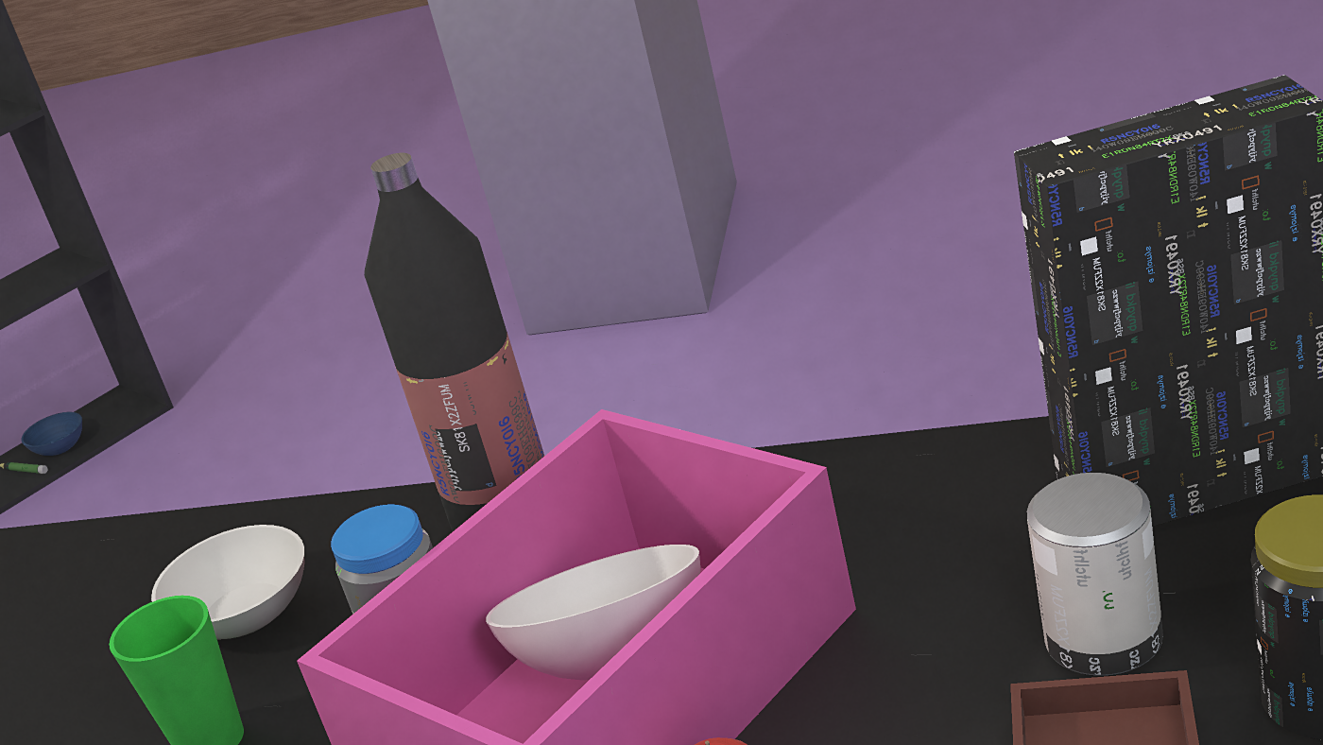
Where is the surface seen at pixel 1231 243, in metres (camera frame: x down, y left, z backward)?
(-0.082, -0.364, -1.157)

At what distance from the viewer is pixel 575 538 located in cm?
130.3

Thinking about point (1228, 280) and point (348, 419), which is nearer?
point (1228, 280)

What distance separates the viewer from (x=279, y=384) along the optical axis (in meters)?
3.043

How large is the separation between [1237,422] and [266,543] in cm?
73.8

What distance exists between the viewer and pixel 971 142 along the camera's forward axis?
325.4 centimetres

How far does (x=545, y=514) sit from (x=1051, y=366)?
363 millimetres

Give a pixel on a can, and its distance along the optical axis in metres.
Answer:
[1096, 573], 1.093 metres

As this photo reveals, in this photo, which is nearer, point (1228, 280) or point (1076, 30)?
point (1228, 280)

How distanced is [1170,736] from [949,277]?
1.819 metres

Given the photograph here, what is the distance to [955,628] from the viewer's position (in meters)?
1.209

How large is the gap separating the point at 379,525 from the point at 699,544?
23.5 centimetres

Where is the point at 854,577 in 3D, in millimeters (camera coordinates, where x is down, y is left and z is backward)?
(144, -136, -1279)

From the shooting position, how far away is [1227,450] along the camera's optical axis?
4.048ft

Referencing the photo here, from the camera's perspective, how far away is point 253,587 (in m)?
1.427

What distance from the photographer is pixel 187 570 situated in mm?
1422

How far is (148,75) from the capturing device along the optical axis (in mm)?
4660

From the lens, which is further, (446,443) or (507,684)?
(446,443)
